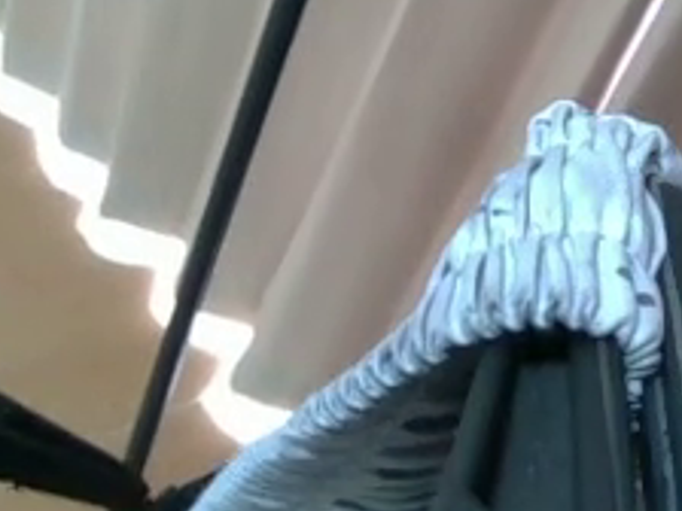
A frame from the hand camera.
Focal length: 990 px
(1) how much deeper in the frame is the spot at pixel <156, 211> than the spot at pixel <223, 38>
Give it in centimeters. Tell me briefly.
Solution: by 19.9 cm
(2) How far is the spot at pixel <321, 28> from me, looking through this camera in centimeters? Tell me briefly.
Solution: That's 99.1 cm.
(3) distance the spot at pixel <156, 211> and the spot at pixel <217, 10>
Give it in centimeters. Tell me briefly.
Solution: roughly 30.8 cm
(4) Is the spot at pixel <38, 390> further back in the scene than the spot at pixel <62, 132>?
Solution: no
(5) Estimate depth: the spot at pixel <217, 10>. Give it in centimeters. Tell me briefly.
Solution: It's 107.7 cm away.
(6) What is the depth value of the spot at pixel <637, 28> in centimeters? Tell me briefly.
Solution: 74.2 cm, roughly.
